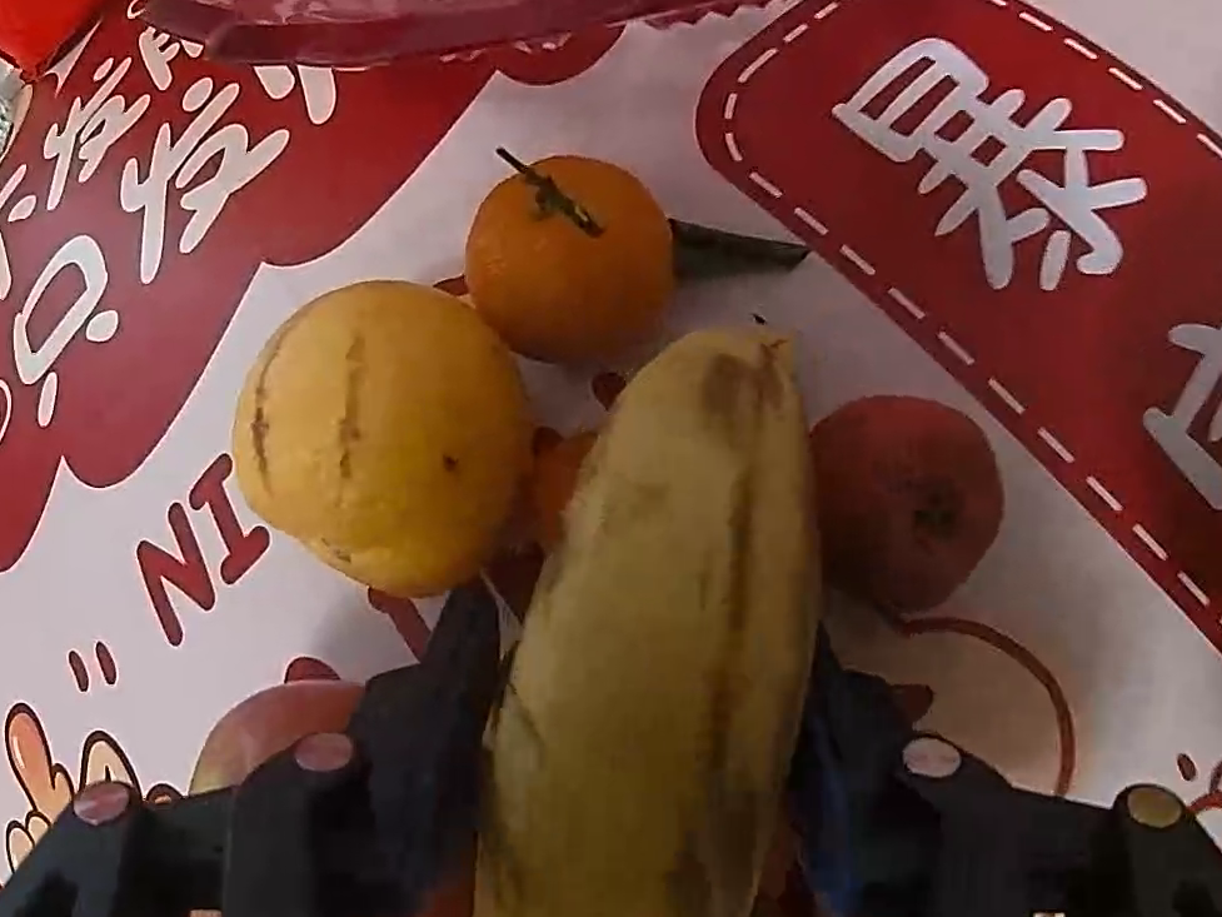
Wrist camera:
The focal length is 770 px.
**If a vertical crop line were drawn between the stemmed tangerine at (570, 259) and the small red fruit at (907, 501), which side, left or right, should you keep to retain the stemmed tangerine at (570, 259)?**
Left.

**Were the wrist camera rolled upside down about its lens axis, would the small red fruit at (907, 501) show up to the left or right of the brown-speckled banana?**
Left.

**With fake shallow focus locked on the nearest part of the scene, which of the stemmed tangerine at (570, 259) or the brown-speckled banana would look softer?**
The stemmed tangerine.

**To focus on the stemmed tangerine at (570, 259) instead of the brown-speckled banana, should a photographer set the lens farther or nearer?**
Farther.

